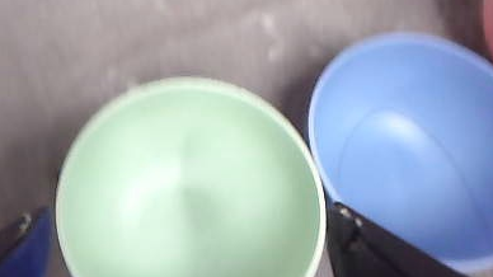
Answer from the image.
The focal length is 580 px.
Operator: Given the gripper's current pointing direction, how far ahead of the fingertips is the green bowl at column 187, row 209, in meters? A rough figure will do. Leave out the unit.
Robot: 0.24
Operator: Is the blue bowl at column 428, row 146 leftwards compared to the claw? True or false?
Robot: False
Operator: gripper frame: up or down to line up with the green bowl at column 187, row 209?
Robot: down
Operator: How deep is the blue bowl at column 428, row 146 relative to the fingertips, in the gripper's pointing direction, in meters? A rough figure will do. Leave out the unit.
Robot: 0.28
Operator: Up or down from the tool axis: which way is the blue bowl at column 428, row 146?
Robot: down
